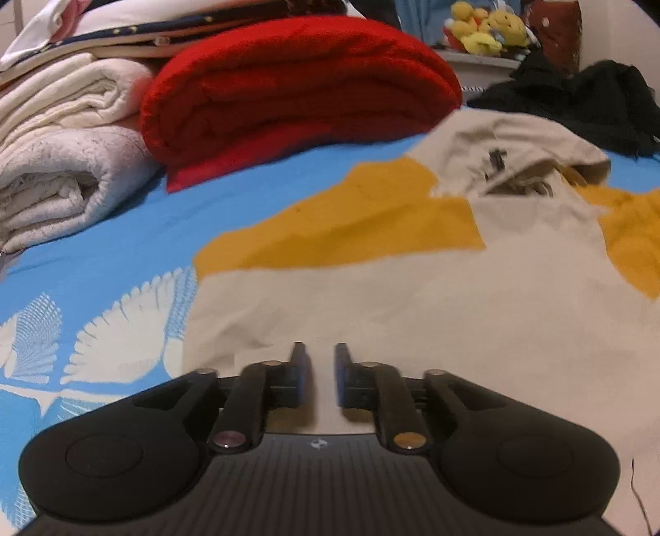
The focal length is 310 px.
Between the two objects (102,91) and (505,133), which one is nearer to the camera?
(505,133)

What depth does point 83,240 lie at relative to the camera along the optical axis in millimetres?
420

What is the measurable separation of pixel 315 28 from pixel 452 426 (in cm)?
50.5

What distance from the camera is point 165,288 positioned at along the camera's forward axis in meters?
0.293

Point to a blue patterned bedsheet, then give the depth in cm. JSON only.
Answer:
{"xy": [124, 231], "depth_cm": 41.1}

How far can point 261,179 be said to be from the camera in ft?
1.476

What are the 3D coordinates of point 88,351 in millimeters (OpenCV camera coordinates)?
(-243, 77, 241)

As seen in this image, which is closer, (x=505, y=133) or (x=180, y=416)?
(x=180, y=416)

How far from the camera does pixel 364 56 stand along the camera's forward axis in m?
0.373

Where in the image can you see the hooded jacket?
(413, 296)

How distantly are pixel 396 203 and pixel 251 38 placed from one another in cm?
35.7

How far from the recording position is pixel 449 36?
3.005 ft

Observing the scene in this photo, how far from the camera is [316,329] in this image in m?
0.170

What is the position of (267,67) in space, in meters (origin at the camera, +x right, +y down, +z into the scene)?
(-0.082, -0.307, 0.369)

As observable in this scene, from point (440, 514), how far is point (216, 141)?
53.5cm

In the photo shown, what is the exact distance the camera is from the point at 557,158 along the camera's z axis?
0.270 m

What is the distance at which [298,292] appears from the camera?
0.631 ft

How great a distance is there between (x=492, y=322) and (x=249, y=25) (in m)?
0.576

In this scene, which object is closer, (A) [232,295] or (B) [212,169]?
(A) [232,295]
